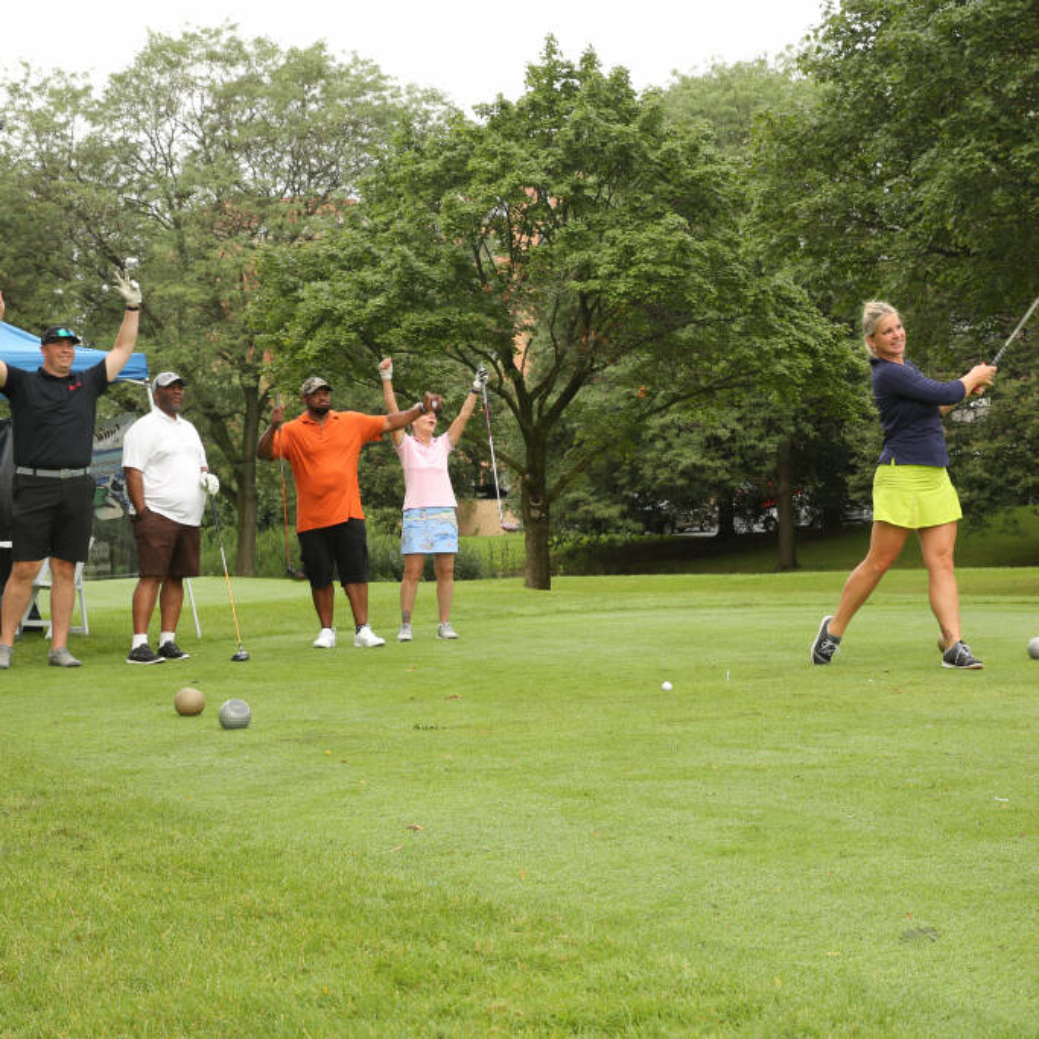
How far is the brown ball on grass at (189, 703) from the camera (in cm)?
641.8
